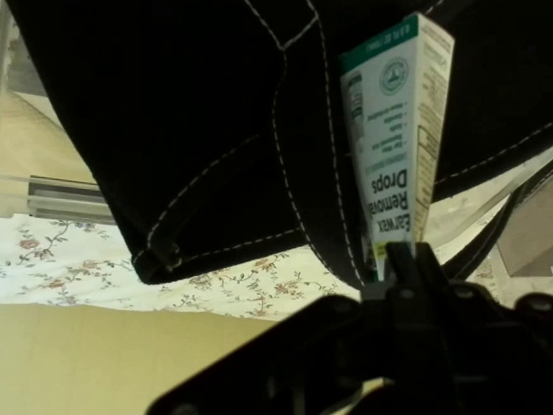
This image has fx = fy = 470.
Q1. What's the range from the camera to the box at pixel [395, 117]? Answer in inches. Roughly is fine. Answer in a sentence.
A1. It's roughly 6 in from the lens.

